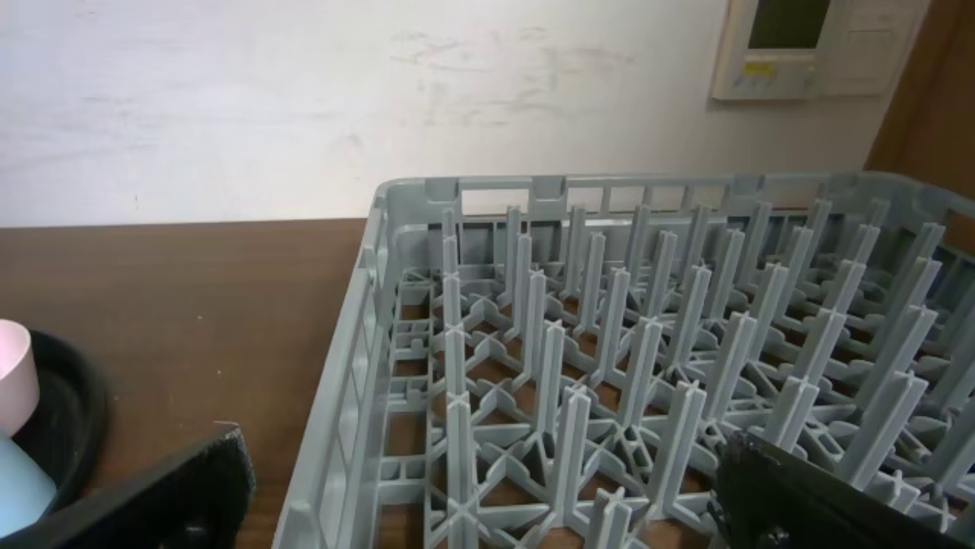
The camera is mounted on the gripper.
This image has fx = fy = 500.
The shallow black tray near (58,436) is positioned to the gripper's left.
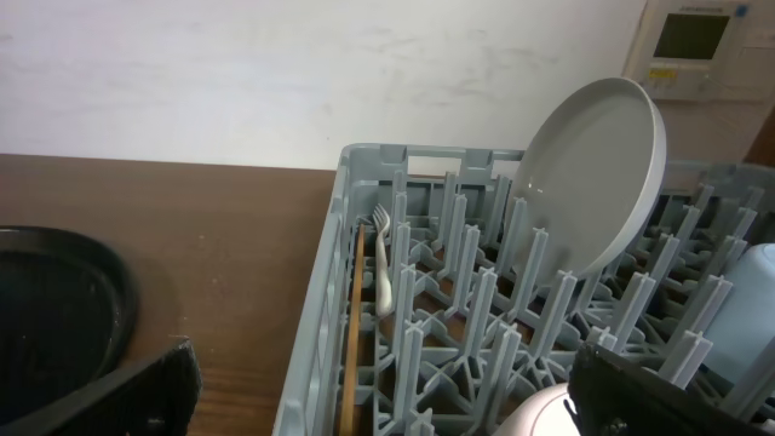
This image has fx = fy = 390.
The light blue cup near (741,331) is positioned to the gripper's right.
